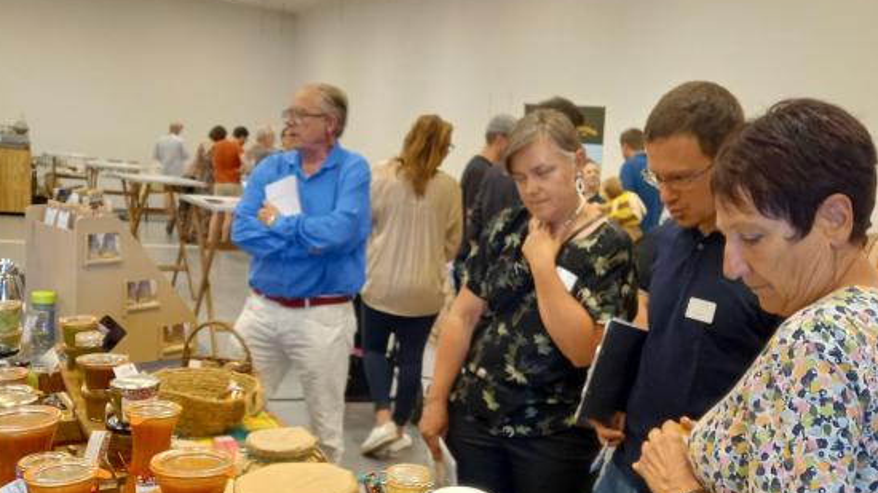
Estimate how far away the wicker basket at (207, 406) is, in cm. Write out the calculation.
Endpoints: (158, 395), (259, 395)
Physical size ≈ 20.9 cm
Size in the image = 259 - 158 = 101 px
Focal length ≈ 860 px
Depth = focal length × physical size / size in the image = 860 × 20.9 / 101 = 178.0 cm
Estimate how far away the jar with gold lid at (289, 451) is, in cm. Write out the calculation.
Endpoints: (242, 468), (326, 456)
Physical size ≈ 12.7 cm
Size in the image = √((326 - 242)² + (468 - 456)²) = 85 px
Depth = focal length × physical size / size in the image = 860 × 12.7 / 85 = 128.5 cm
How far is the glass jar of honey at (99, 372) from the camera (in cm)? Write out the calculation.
Endpoints: (75, 362), (130, 362)
Physical size ≈ 11.3 cm
Size in the image = 130 - 75 = 55 px
Depth = focal length × physical size / size in the image = 860 × 11.3 / 55 = 176.7 cm
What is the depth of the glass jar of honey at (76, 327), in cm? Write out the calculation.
Endpoints: (58, 327), (98, 327)
Physical size ≈ 9.7 cm
Size in the image = 98 - 58 = 40 px
Depth = focal length × physical size / size in the image = 860 × 9.7 / 40 = 208.6 cm
